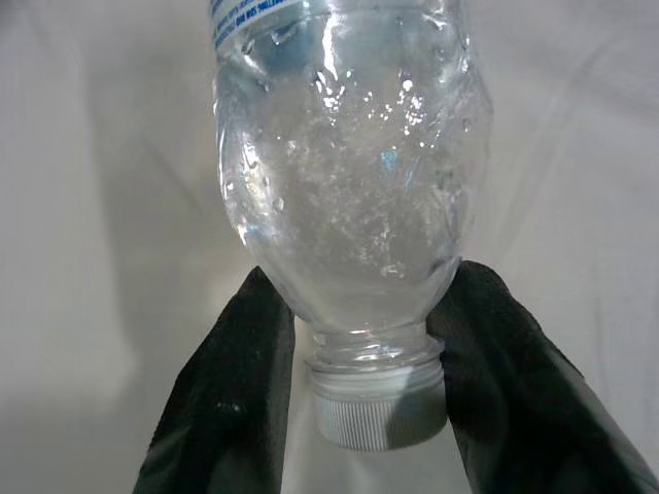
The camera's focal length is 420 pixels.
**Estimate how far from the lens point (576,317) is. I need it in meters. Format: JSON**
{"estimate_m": 0.141}

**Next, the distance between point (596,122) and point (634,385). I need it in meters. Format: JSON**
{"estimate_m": 0.107}

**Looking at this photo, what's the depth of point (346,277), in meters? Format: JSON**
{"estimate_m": 0.076}

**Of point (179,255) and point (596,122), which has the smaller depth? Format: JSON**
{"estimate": "point (179,255)"}

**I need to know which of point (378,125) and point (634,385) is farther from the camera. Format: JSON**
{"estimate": "point (634,385)"}

